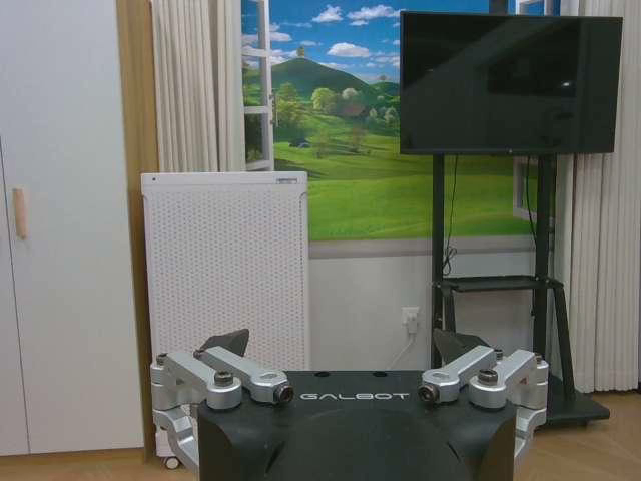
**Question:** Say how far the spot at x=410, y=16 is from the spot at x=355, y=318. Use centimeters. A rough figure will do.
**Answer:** The actual distance between the spot at x=410, y=16 and the spot at x=355, y=318 is close to 134 cm.

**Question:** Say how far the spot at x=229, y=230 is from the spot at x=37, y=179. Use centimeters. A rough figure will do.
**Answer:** The actual distance between the spot at x=229, y=230 and the spot at x=37, y=179 is close to 67 cm.

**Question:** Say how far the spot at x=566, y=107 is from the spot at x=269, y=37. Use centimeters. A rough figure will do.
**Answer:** The actual distance between the spot at x=566, y=107 and the spot at x=269, y=37 is close to 134 cm.

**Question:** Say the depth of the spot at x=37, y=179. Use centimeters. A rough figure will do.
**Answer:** The z-distance from the camera to the spot at x=37, y=179 is 132 cm.

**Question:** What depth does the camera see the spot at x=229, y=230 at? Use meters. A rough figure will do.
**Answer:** The spot at x=229, y=230 appears at a camera distance of 1.36 m.

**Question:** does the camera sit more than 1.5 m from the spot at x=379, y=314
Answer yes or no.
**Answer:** Yes

